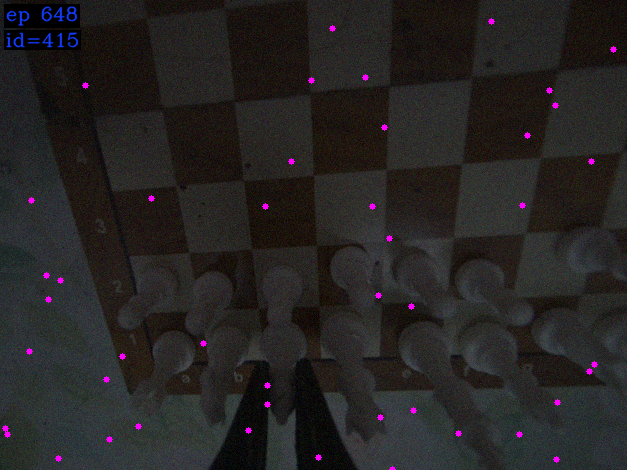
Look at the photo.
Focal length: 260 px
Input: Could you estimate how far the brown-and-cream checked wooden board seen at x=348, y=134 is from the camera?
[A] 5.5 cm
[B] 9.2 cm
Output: B
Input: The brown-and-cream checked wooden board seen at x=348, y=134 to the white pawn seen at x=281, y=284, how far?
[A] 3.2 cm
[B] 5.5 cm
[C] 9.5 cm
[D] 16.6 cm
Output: B
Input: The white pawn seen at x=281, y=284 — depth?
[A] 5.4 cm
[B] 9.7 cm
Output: B
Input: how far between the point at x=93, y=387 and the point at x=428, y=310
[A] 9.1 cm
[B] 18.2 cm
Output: B
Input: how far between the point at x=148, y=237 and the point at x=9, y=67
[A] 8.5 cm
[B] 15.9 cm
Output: A
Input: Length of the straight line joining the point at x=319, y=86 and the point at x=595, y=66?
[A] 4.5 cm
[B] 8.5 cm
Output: B
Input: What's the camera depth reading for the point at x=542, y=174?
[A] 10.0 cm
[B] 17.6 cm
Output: A
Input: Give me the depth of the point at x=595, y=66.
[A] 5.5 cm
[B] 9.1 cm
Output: B
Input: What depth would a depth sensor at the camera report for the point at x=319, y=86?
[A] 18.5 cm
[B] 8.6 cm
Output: B
